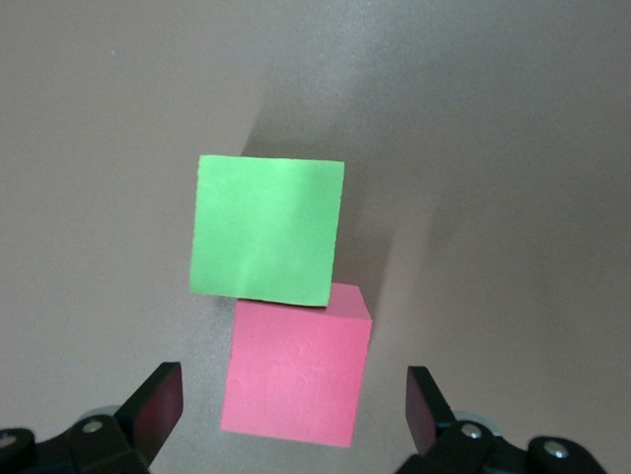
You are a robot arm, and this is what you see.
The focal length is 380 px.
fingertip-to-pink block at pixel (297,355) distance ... 1.3 cm
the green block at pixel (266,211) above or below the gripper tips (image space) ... above
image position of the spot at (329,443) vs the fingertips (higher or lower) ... lower
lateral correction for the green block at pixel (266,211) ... left
